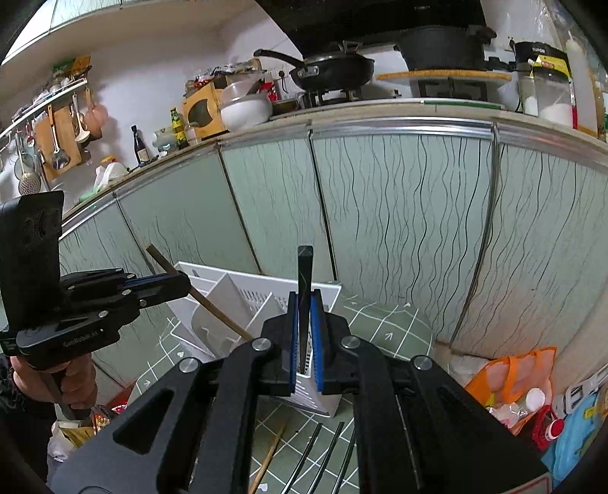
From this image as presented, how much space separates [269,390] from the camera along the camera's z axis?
2.62 inches

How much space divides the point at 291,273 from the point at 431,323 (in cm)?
59.4

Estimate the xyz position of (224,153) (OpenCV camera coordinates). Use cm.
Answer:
(-30.4, -34.8, 83.1)

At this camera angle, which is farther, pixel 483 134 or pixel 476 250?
pixel 476 250

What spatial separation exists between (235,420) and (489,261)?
0.566 meters

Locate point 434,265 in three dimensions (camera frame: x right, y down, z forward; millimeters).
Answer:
(338, 58, 526)

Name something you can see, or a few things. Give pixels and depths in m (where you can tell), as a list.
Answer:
- brown chopstick (213, 308)
- black chopstick (304, 288): 0.114 m
- green grid mat (384, 330): 0.349 m

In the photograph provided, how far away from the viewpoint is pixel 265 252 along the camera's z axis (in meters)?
1.029

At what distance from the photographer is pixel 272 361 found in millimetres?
75

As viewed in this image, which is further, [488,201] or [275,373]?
[488,201]

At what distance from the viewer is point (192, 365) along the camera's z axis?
0.065 metres

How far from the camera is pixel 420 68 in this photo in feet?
1.544

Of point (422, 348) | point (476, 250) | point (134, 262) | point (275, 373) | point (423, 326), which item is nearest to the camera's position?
point (275, 373)

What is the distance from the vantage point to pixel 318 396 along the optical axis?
19.1cm

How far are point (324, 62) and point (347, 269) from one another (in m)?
0.688

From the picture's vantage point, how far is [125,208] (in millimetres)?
608

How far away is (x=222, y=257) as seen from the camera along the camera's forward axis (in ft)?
3.195

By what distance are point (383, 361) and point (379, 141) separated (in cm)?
49.3
